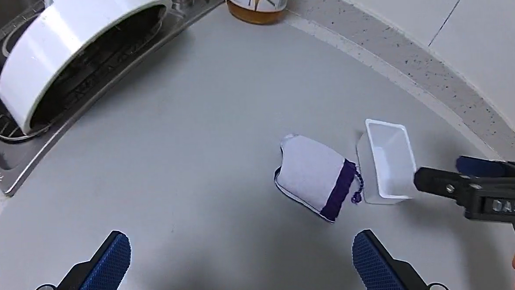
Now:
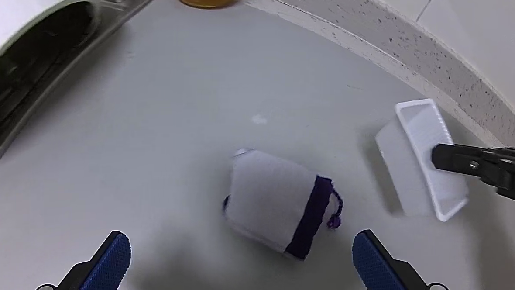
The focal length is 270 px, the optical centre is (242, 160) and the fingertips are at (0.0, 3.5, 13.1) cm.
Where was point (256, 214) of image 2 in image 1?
[300, 182]
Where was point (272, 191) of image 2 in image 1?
[312, 166]
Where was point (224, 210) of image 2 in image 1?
[275, 177]
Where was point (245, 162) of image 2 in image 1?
[292, 143]
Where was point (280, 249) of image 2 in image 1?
[316, 211]
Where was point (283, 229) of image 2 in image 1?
[319, 196]
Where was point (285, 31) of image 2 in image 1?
[319, 49]
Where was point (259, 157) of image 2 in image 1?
[303, 140]
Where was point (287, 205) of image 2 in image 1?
[323, 178]
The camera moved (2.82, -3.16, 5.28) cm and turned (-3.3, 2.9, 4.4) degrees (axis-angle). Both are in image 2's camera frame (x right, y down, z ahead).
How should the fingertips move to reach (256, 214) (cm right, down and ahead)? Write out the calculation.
Match in image 1: (300, 182)
Lens distortion: small
With the camera's turn undone = (300, 182) rotated by (3.3, -2.9, -4.4) degrees = (287, 162)
Disparity in y = 162 - 214 = -52 px
Pixels from centre = 162 - 160 = 2 px
Depth = (focal length · move down - pixels from centre · move ahead) / disparity = (270 · (-3.16) - 2 · 5.28) / (-52) = (-853.2 - 10.56) / (-52) = -863.76 / (-52) = 16.6 cm
Right of the camera = (x - centre x) · depth / focal length = (256 - 242) · 16.6 / 270 = 0.9 cm
Down from the camera = (y - centre y) · depth / focal length = (214 - 160) · 16.6 / 270 = 3.3 cm
Offset = (right, down, depth) - fingertips = (0.9, 3.3, 16.6) - (0.0, 3.5, 13.1) = (0.9, -0.2, 3.5) cm
Would the fingertips close on that exact spot? no
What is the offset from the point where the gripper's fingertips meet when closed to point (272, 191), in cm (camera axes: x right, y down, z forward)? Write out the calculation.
Match in image 1: (312, 166)
Lens distortion: small
With the camera's turn undone = (312, 166) rotated by (3.3, -2.9, -4.4) degrees = (297, 146)
Disparity in y = 146 - 191 = -45 px
Pixels from centre = 146 - 160 = -14 px
Depth = (focal length · move down - pixels from centre · move ahead) / disparity = (270 · (-3.16) - (-14) · 5.28) / (-45) = (-853.2 - (-73.92)) / (-45) = -779.28 / (-45) = 17.3 cm
Right of the camera = (x - centre x) · depth / focal length = (272 - 242) · 17.3 / 270 = 1.9 cm
Down from the camera = (y - centre y) · depth / focal length = (191 - 160) · 17.3 / 270 = 2.0 cm
Offset = (right, down, depth) - fingertips = (1.9, 2.0, 17.3) - (0.0, 3.5, 13.1) = (1.9, -1.5, 4.2) cm
Would the fingertips close on that exact spot? no
